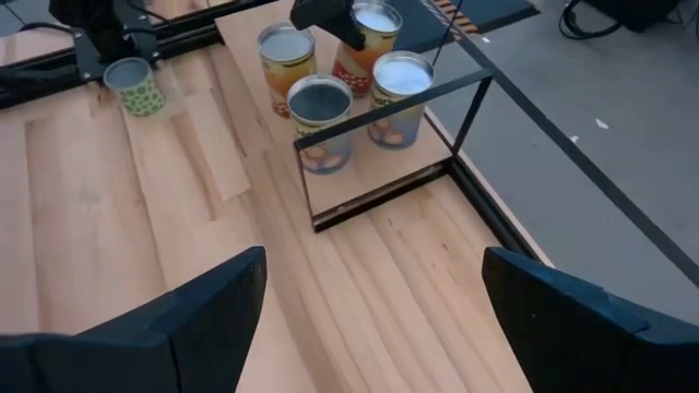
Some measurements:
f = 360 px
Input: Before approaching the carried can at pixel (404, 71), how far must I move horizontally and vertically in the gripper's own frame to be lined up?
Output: right by 5.5cm and up by 5.0cm
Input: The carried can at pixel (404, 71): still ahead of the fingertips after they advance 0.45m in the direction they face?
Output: no
